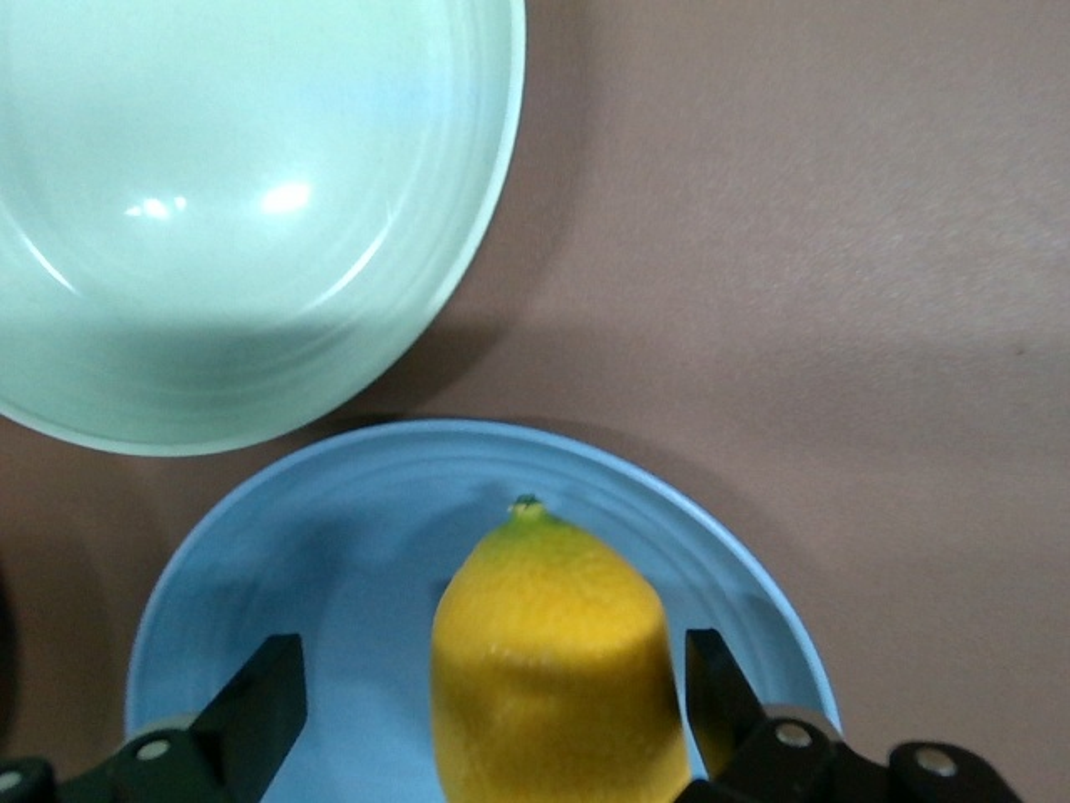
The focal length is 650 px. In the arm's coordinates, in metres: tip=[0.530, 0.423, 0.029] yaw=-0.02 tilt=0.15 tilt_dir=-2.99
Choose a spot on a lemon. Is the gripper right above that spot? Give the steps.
Lemon: pixel (555, 706)
Where the gripper would land: (496, 639)
Error right in the picture ≈ 0.019 m
Error up in the picture ≈ 0.004 m
Picture right, in the arm's axes = (cos(yaw), sin(yaw)) = (cos(-0.02), sin(-0.02)) = (1.000, -0.020)
Picture up, in the arm's axes = (-sin(yaw), cos(yaw)) = (0.020, 1.000)
Move = error right × picture right + error up × picture up = 0.019 × (1.000, -0.020) + 0.004 × (0.020, 1.000) = (0.019, 0.004) m
New position = tip + move = (0.530, 0.423) + (0.019, 0.004) = (0.549, 0.427) m
Distance to move = √(0.019² + 0.004²) = 0.019 m
Lined up (within 0.02 m)? 0.019 < 0.02, so yes
